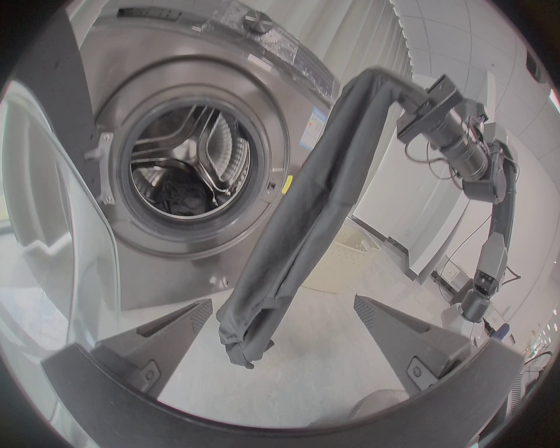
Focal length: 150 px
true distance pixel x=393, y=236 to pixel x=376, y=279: 152.1cm
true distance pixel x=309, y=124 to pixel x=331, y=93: 11.4cm
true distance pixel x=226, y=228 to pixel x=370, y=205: 248.7cm
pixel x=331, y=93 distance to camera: 31.7cm
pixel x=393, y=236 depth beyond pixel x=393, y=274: 83.9cm
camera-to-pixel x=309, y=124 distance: 35.2cm
